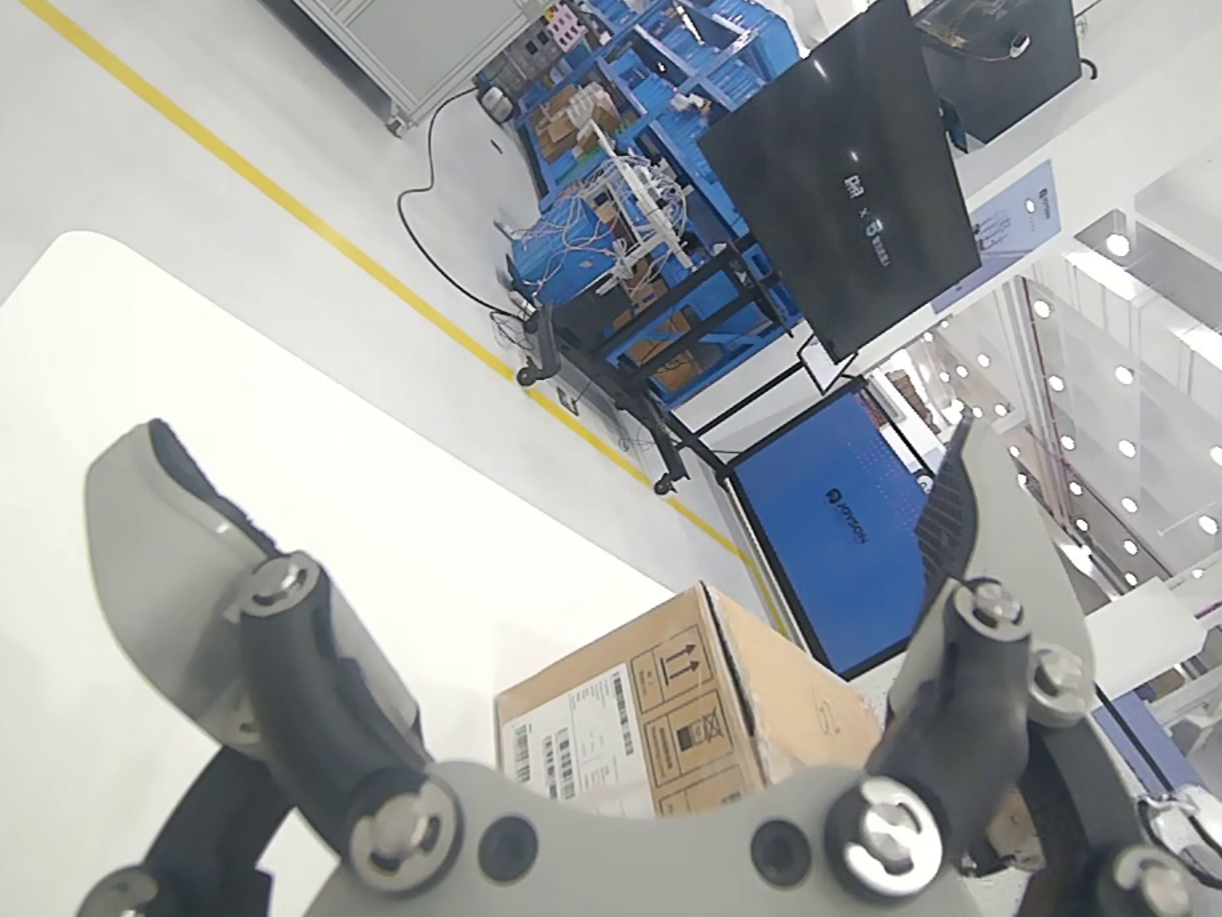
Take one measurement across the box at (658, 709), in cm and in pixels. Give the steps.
Actual size ≈ 21.4 cm
Edge pixels: (499, 755), (817, 664)
Size in pixels = √((817 - 499)² + (755 - 664)²) = 331 px
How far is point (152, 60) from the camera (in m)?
1.59
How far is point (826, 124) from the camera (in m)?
2.22
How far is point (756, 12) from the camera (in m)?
4.15
